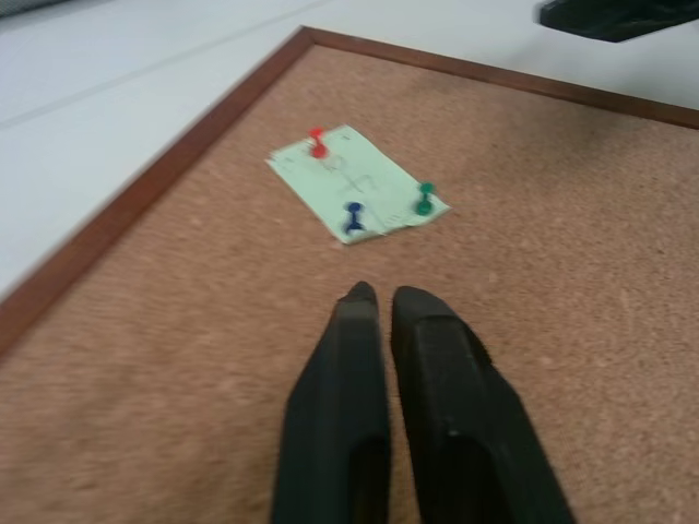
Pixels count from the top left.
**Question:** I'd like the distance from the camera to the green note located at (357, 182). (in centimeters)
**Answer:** About 19.4 cm.

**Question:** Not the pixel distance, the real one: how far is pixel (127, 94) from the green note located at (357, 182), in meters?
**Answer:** About 0.158 m.

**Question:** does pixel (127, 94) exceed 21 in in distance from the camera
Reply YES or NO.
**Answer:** NO.

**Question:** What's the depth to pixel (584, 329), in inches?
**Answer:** About 5.9 in.

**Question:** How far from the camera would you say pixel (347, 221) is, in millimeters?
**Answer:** About 178 mm.

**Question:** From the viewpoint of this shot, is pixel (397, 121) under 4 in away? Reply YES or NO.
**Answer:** NO.

